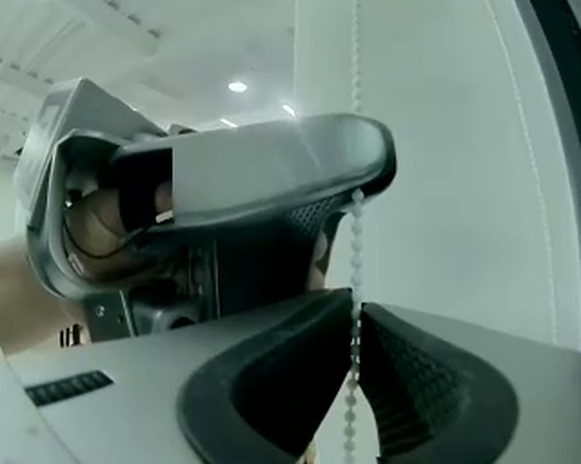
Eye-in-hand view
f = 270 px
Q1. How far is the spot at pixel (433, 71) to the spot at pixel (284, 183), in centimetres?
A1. about 20.4 centimetres

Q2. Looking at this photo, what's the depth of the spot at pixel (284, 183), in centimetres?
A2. about 9.2 centimetres

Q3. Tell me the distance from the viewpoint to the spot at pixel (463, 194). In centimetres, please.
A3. about 18.9 centimetres

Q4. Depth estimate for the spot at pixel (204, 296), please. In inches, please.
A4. about 5.4 inches

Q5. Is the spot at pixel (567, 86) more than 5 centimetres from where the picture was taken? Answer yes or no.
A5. yes

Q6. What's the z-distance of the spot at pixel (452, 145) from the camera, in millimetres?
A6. about 190 millimetres

